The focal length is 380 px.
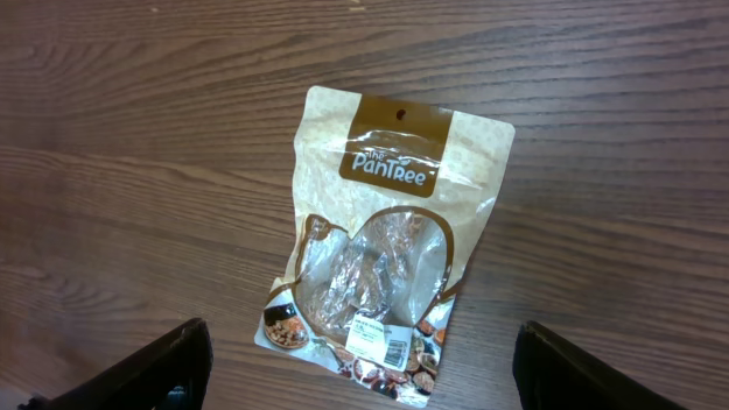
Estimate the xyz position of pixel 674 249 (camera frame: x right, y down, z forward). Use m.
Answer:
(0.196, 0.028, 0.239)

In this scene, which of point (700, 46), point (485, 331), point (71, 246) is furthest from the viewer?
point (71, 246)

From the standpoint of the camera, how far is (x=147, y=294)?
42.6cm

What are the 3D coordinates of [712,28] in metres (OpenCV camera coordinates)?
(0.200, -0.102, 0.218)

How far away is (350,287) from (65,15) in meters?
0.438

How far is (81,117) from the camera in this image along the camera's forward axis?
1.397ft

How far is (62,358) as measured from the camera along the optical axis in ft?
1.667

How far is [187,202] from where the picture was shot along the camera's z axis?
15.12 inches

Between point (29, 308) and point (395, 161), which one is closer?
point (395, 161)

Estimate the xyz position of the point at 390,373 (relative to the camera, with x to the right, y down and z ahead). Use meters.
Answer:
(0.021, 0.136, 0.304)

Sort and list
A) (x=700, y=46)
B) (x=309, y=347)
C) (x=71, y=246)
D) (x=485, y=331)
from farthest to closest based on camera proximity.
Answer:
(x=71, y=246)
(x=309, y=347)
(x=485, y=331)
(x=700, y=46)

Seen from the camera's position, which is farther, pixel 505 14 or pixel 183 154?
pixel 183 154

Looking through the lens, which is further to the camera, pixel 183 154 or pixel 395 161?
pixel 183 154

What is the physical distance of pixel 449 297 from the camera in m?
0.275

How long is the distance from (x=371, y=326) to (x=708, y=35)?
0.927 ft

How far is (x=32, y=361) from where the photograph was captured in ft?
1.762

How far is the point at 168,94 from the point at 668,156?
0.417 meters

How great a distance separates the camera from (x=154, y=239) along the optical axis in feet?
1.341

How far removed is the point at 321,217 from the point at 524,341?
0.748ft

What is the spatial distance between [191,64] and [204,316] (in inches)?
10.08

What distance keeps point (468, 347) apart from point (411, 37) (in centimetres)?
24.2

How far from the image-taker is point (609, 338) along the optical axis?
26.0 centimetres

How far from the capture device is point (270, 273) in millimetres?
358
